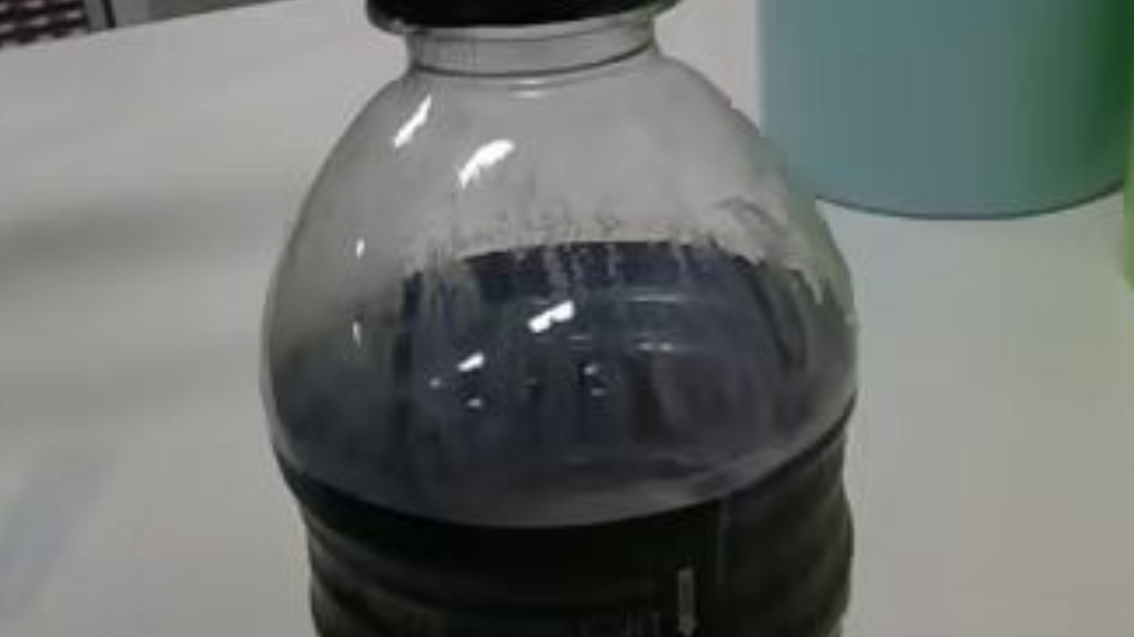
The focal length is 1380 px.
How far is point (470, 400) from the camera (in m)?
0.13
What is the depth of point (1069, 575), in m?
0.32
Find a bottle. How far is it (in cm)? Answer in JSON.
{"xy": [554, 400], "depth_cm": 13.2}
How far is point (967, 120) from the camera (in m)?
0.48
